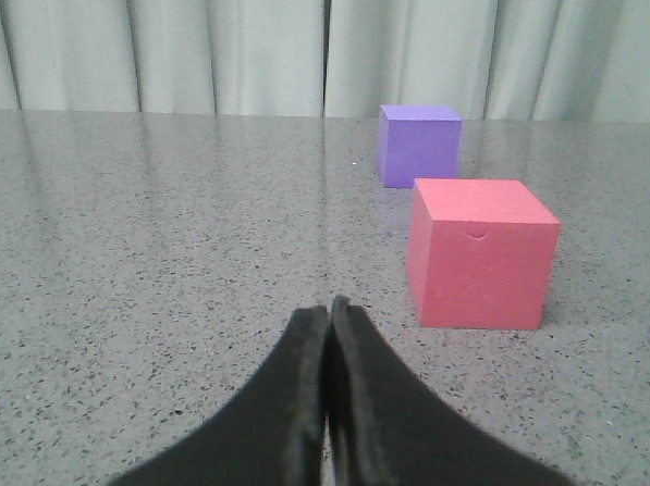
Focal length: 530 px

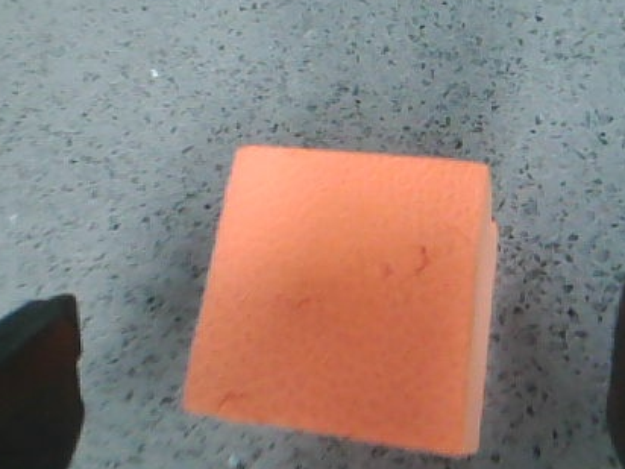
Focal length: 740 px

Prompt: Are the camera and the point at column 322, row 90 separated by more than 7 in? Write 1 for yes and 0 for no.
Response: 1

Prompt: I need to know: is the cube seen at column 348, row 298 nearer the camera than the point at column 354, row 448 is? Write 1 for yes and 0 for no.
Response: 1

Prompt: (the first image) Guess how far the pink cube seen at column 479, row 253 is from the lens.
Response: 10.0 in

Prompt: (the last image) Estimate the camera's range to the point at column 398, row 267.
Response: 6.1 in

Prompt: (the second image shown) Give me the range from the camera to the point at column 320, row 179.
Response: 6.5 in

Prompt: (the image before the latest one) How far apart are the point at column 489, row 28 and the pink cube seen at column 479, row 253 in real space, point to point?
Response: 19.6 in

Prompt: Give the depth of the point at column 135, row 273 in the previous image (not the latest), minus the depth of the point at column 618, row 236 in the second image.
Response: 4.4 in

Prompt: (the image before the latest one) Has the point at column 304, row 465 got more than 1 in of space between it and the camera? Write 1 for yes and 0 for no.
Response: 1

